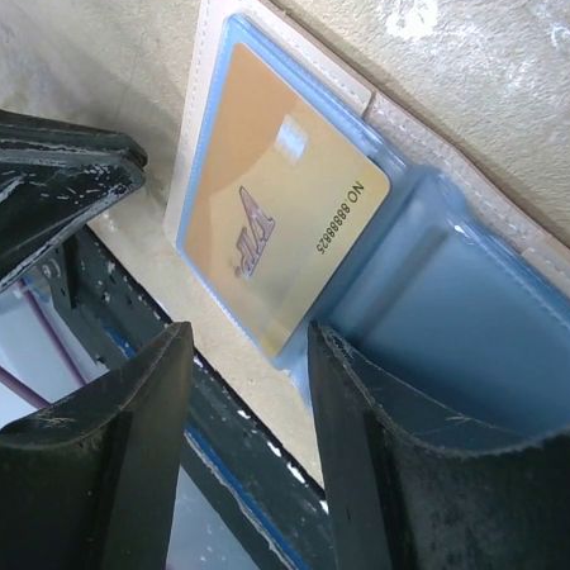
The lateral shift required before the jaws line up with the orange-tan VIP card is 1 cm to the right.
